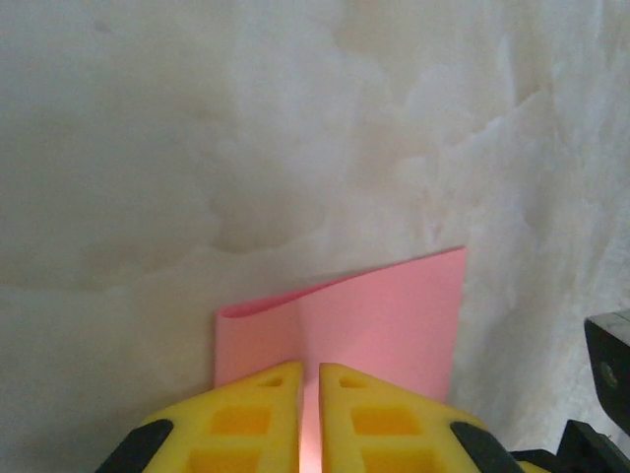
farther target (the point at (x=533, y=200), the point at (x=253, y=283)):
the point at (x=533, y=200)
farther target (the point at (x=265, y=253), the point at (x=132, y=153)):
the point at (x=265, y=253)
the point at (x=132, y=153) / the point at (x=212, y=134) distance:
1.4 cm
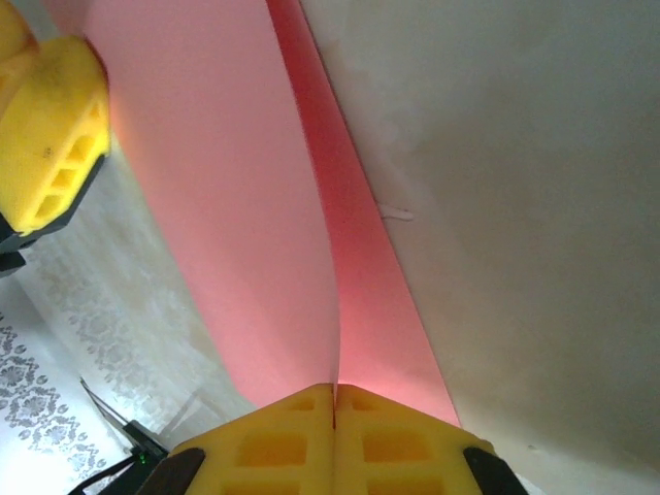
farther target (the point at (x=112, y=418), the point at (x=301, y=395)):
the point at (x=112, y=418)
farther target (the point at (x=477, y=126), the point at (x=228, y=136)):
the point at (x=228, y=136)
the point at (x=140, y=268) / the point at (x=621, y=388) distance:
18.8 cm
